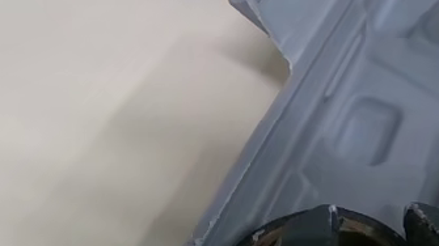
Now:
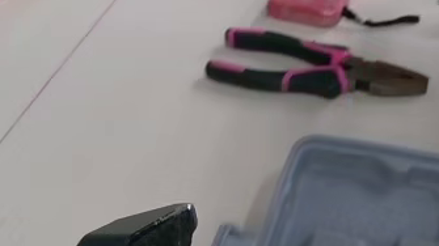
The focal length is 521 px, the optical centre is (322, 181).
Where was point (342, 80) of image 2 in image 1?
out of view
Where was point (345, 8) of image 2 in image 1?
out of view
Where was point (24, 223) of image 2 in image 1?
out of view
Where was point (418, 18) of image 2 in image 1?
out of view
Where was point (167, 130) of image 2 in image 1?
out of view
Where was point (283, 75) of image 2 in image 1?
out of view
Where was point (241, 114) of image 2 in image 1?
out of view
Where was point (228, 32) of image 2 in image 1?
out of view
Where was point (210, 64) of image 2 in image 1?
out of view
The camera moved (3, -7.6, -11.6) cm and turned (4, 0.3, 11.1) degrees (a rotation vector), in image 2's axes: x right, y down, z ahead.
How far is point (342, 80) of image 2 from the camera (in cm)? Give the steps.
In image 1: out of view, so can't triangulate
Estimated depth ≈ 35.1 cm
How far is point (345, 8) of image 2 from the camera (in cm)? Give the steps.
In image 1: out of view, so can't triangulate
Estimated depth ≈ 41.1 cm
